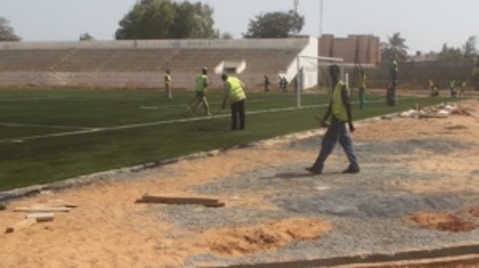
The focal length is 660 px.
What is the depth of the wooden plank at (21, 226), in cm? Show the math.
Edges: (5, 231), (36, 219)
Actual span ≈ 38.1 cm
Apparent span = √((36 - 5)² + (231 - 219)²) = 33 px
Distance = focal length × actual span / apparent span = 660 × 38.1 / 33 = 762.0 cm
